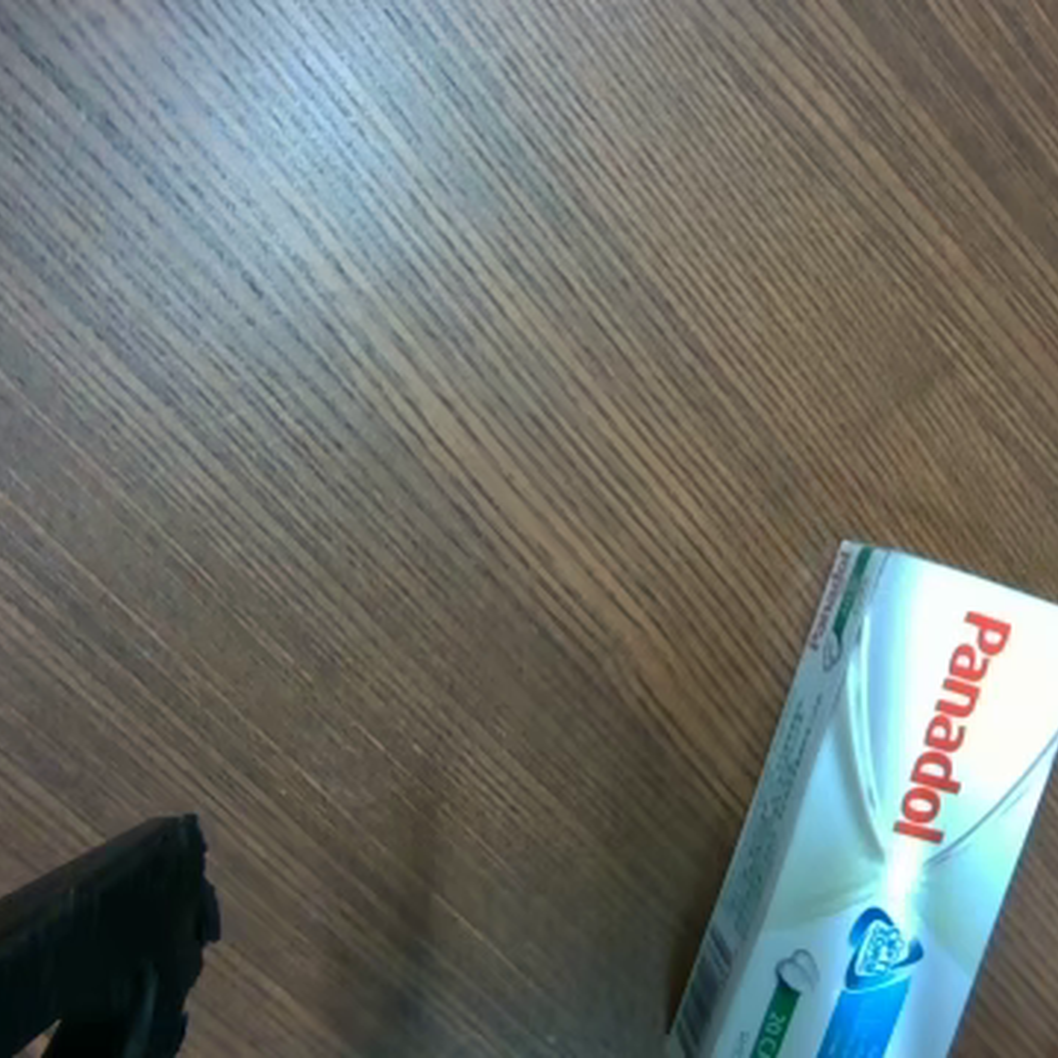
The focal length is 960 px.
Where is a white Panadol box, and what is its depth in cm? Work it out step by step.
Location: (941, 674)
Edge pixels: (757, 792), (1010, 880)
Apparent span = √((1010 - 757)² + (880 - 792)²) = 268 px
True span ≈ 5.5 cm
Distance from the camera = focal length × true span / apparent span = 960 × 5.5 / 268 = 19.7 cm
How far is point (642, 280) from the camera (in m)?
0.20
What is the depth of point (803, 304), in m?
0.20
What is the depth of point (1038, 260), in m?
0.21
